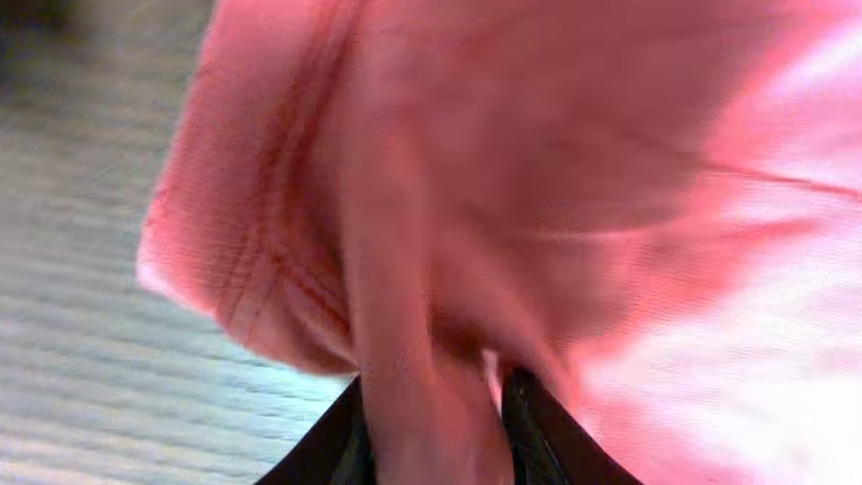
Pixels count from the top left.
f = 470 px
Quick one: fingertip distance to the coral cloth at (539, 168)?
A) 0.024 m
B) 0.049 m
B) 0.049 m
